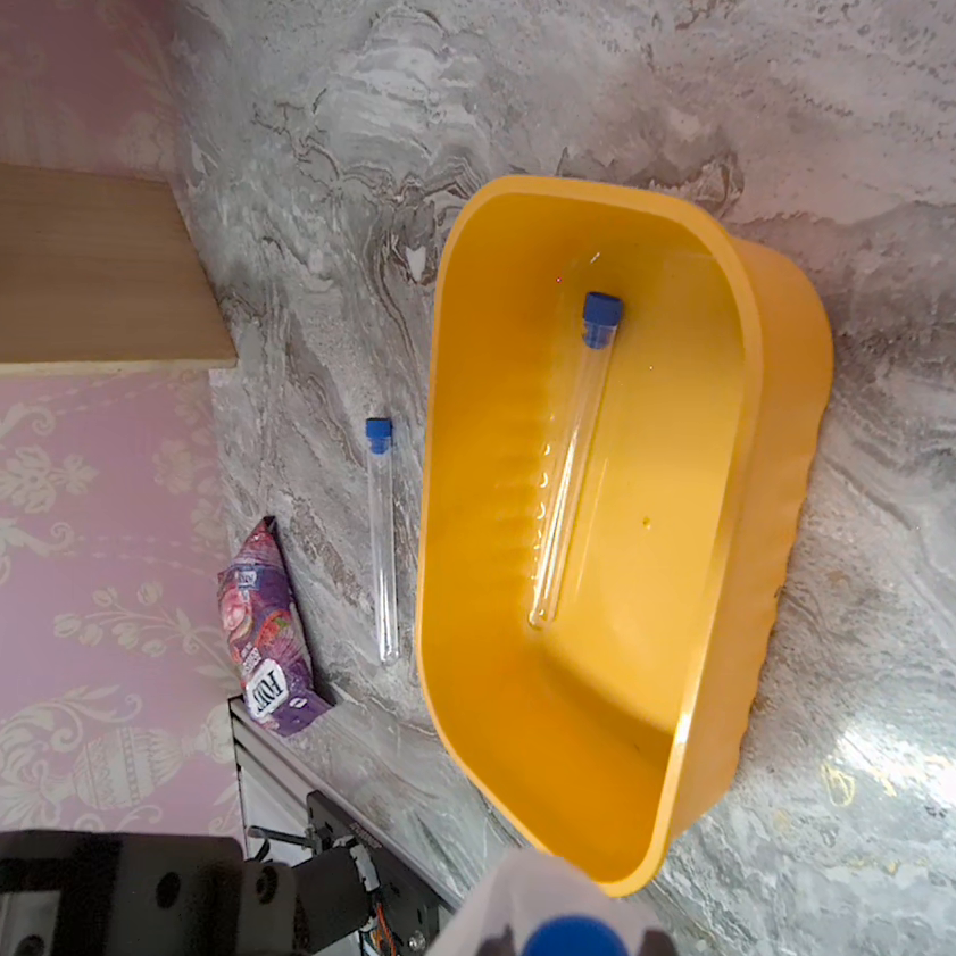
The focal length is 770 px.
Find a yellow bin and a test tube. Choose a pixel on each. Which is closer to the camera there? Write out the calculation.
Yellow bin: at (590, 715), depth ≈ 38.0 cm
Test tube: at (605, 313), depth ≈ 32.1 cm
Depths: 32.1 < 38.0
Answer: test tube
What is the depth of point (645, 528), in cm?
33.8
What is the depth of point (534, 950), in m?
0.09
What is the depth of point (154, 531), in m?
0.77
